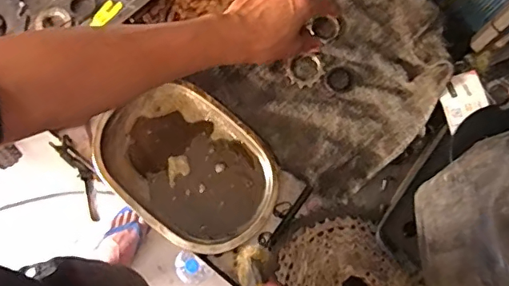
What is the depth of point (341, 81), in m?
0.62
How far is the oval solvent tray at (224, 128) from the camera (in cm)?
58.2
